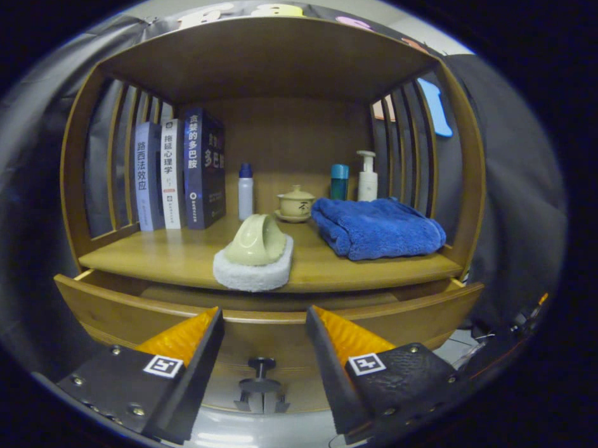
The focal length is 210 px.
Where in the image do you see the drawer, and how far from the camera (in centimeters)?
(111, 310), 11.3 centimeters

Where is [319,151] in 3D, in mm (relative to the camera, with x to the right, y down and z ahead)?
(57, -214, 504)

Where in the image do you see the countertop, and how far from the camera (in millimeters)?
(162, 257), 209 millimeters

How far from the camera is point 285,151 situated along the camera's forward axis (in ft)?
1.62

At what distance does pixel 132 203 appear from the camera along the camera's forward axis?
0.30 meters

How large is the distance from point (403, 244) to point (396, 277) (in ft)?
0.20

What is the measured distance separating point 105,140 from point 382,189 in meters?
0.80

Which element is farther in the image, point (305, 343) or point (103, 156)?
point (103, 156)

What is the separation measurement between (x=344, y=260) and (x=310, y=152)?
0.37m

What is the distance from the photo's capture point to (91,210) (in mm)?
393

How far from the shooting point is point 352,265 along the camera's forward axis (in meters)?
0.23

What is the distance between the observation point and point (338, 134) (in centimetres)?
49.9

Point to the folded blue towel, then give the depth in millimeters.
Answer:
[375, 228], 239 millimeters

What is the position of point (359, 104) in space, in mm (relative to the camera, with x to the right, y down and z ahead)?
(186, -388, 480)

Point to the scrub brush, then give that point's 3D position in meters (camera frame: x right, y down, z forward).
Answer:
(255, 252), at (-0.039, 0.029, 0.181)

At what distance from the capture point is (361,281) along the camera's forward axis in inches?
7.51

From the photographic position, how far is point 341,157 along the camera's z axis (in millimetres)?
513

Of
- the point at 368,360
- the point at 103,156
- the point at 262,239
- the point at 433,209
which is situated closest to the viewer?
the point at 368,360

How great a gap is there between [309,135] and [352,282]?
0.44 m

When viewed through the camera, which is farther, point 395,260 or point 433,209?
point 433,209

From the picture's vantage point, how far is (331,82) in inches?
14.18
